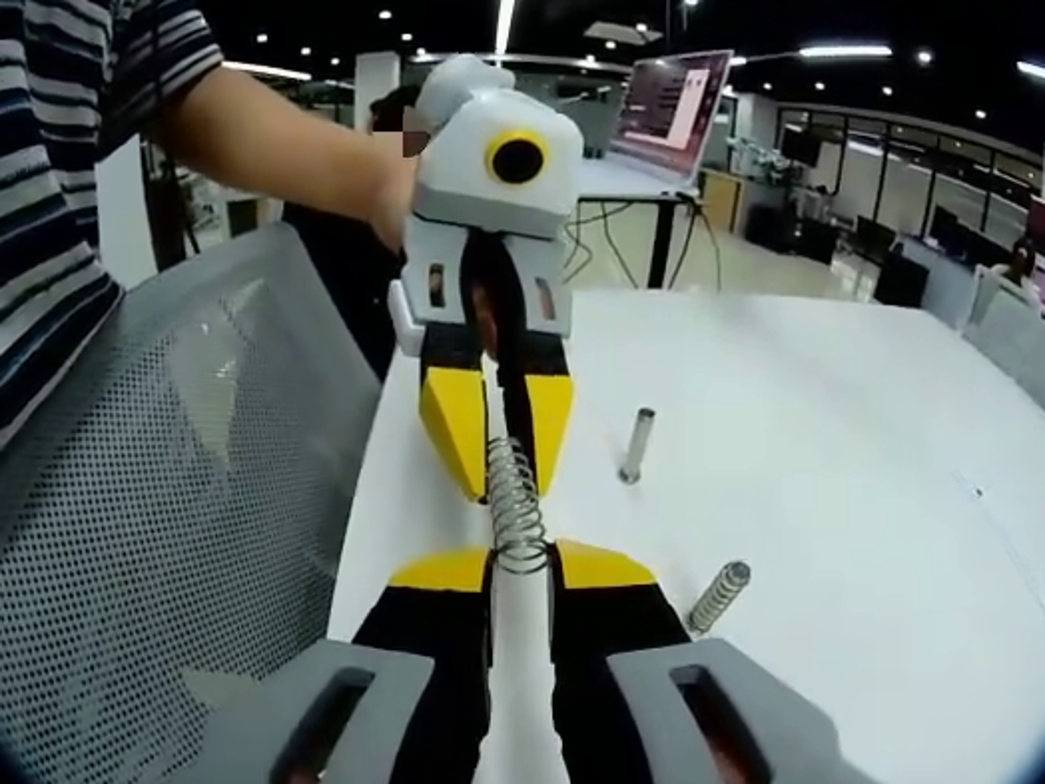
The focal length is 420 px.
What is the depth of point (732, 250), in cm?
423.3
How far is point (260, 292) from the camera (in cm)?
26.4
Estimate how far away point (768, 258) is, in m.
4.116
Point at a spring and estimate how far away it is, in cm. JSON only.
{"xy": [519, 529], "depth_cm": 12.4}
